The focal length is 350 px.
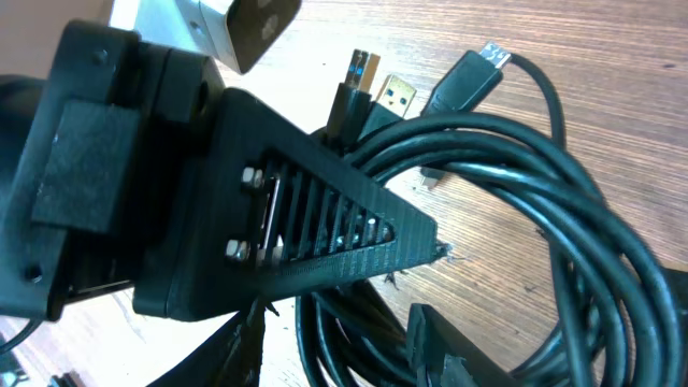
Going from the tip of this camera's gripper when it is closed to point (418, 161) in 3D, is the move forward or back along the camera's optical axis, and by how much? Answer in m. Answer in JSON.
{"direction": "forward", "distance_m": 0.023}

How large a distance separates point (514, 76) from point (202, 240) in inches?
12.42

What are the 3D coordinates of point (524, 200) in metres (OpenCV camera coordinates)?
(0.057, 0.002, 0.108)

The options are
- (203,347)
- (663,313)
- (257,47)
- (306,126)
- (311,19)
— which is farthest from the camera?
(311,19)

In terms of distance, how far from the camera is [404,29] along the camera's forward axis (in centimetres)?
37.5

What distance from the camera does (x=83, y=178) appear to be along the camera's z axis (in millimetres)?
70

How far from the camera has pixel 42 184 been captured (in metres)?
0.07

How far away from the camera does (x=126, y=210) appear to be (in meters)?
0.07

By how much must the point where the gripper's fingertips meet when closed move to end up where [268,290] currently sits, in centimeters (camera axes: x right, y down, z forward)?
(-2.1, -0.7, 0.5)

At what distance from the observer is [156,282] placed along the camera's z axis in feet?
0.29

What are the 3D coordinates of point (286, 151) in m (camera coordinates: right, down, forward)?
(-0.016, -0.012, 0.102)

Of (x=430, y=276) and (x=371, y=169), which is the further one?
(x=430, y=276)

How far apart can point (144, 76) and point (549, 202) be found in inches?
4.52

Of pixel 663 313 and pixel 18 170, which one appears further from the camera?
pixel 663 313

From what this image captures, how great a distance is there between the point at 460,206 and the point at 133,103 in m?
0.27

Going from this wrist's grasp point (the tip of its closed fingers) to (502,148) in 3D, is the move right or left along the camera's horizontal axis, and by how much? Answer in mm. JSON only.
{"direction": "right", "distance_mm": 50}

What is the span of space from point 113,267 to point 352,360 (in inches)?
3.09

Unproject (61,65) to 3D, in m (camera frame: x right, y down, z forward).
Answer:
(-0.058, -0.027, 0.072)

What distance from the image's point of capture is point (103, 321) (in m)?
0.47

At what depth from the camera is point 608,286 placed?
100 mm

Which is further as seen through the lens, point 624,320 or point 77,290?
point 624,320

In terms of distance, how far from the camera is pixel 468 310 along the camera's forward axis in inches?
11.11

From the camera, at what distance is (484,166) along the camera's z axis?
0.367 ft

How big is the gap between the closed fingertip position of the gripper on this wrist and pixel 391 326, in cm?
3.0

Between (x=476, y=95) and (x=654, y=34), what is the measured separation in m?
0.27

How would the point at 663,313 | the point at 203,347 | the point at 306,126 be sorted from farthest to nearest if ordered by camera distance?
the point at 306,126
the point at 663,313
the point at 203,347

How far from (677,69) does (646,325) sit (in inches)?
10.70
